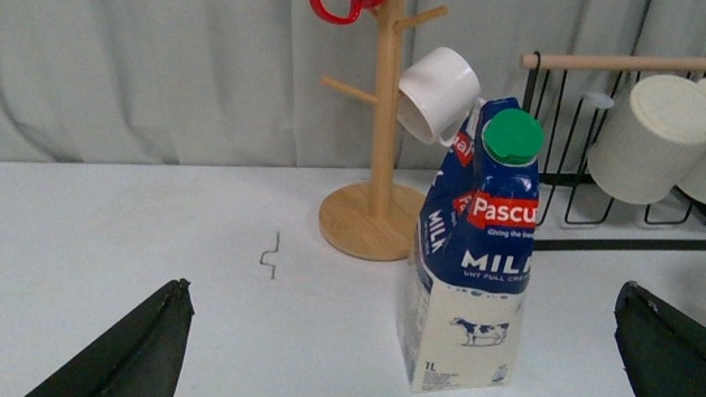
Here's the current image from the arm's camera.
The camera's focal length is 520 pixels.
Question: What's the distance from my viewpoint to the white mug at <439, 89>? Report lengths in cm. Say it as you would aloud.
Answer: forty-six centimetres

